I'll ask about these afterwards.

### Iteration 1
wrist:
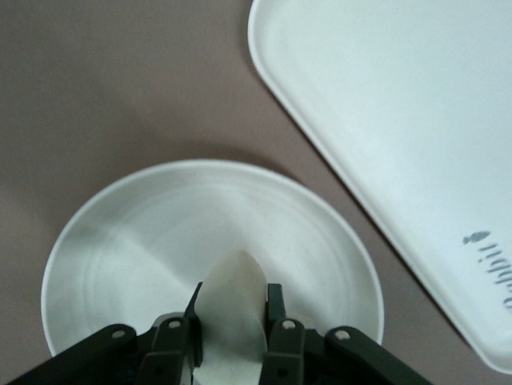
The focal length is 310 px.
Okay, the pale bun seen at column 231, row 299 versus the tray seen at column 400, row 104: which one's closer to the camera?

the pale bun

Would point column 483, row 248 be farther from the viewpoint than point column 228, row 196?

yes


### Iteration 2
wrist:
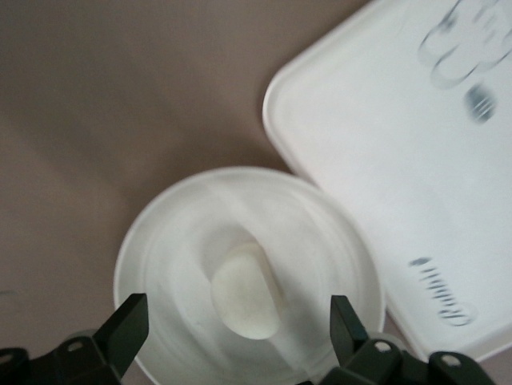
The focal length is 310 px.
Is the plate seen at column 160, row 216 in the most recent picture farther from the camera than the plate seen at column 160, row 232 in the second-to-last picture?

yes

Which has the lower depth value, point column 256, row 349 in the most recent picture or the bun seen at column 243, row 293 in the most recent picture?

the bun seen at column 243, row 293 in the most recent picture


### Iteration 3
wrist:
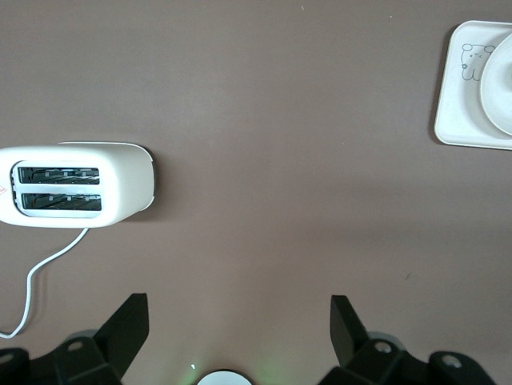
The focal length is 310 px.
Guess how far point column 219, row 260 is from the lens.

65.7 cm

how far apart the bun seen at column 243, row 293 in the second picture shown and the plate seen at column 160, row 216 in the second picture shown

8.3 cm

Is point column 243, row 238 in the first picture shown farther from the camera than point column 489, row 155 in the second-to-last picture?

no

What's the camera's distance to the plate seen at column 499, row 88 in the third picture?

57.7 cm

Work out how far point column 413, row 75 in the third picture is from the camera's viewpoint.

58.2 cm

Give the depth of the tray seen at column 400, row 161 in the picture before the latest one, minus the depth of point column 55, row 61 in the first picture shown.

6.9 cm

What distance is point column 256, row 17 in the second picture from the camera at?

20.8 cm

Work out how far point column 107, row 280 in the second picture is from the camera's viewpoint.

26.5 cm

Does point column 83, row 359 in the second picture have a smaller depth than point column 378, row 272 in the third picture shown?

yes

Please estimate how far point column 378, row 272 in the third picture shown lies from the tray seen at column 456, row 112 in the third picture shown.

34.9 cm

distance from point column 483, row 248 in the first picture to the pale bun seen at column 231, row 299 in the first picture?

16.2 cm

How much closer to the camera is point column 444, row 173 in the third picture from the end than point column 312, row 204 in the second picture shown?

5.1 cm

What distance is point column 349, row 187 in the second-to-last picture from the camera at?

23.4 cm

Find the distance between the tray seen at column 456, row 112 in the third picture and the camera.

58.7 cm

